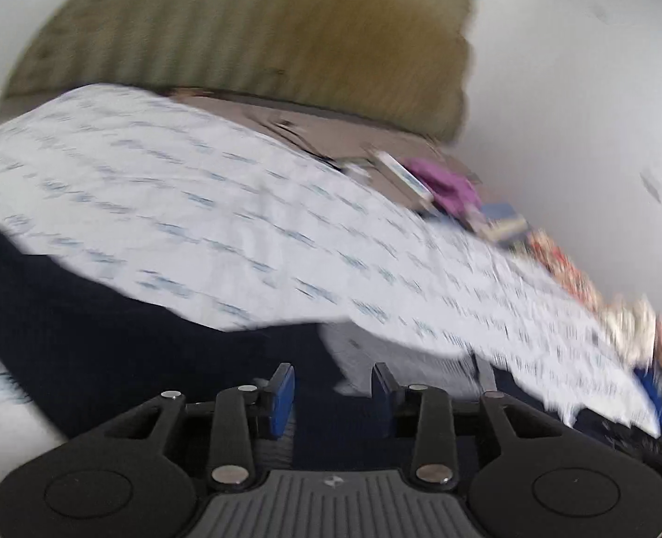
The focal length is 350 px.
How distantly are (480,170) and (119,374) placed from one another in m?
2.121

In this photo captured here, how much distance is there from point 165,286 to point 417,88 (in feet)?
4.530

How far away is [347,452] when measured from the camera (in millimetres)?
211

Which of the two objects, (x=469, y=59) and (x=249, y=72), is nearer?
(x=249, y=72)

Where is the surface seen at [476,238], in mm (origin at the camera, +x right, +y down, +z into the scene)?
(289, -63, 650)

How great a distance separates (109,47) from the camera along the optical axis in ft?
1.582

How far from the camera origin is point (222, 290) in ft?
0.914

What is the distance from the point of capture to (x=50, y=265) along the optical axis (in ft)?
0.665

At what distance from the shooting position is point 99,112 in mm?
371

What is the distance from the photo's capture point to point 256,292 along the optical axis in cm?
29.6

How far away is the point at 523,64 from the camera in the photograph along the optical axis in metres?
1.561

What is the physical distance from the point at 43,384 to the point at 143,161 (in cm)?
28.6

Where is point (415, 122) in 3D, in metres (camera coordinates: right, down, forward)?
(0.389, -0.679, 1.478)

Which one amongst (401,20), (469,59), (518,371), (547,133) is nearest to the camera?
(518,371)

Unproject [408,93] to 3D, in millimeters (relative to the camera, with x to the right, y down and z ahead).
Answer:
(317, -724, 1278)

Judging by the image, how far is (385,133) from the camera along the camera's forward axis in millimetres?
1219

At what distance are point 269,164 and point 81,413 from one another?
0.402 metres

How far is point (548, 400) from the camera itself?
38.6cm

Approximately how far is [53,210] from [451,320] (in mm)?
450

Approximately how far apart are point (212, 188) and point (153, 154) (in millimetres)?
95

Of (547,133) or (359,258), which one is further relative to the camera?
(547,133)

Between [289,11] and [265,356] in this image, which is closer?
[265,356]

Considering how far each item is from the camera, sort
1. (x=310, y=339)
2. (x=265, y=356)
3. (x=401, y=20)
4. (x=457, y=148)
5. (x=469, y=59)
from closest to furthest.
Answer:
(x=265, y=356) → (x=310, y=339) → (x=401, y=20) → (x=469, y=59) → (x=457, y=148)
